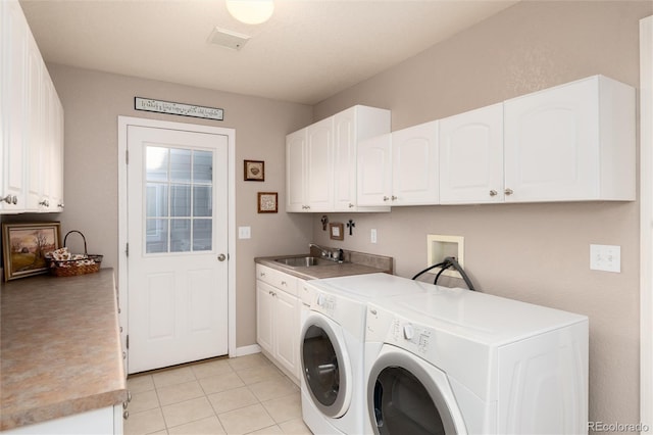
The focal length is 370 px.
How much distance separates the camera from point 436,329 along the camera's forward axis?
1413 millimetres

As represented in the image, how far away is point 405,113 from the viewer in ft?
9.01

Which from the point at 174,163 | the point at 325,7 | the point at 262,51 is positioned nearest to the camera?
the point at 325,7

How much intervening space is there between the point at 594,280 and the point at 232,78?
2.89 m

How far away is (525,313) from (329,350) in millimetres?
1055

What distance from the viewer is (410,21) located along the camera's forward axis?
2205 millimetres

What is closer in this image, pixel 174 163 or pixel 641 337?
pixel 641 337

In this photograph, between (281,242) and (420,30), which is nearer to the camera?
(420,30)

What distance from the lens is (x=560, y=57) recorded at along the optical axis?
184cm

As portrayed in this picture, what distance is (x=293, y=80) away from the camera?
3172 mm

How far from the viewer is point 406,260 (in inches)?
108

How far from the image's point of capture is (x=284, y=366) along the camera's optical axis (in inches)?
119

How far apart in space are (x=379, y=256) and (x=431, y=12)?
174cm

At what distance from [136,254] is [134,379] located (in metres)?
1.02

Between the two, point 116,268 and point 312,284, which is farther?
point 116,268

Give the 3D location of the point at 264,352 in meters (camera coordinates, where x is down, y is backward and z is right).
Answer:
(1.28, -3.48, -0.59)

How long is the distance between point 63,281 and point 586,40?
127 inches

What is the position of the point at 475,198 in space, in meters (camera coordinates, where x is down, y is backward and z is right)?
(-0.10, -1.90, 0.77)

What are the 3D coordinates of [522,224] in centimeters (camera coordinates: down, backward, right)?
(4, -199, 107)

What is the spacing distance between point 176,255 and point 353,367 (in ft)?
6.78

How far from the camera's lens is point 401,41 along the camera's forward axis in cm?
245

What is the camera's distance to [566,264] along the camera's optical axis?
1801 mm

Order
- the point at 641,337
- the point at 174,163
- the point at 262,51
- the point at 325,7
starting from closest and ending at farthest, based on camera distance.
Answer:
the point at 641,337
the point at 325,7
the point at 262,51
the point at 174,163
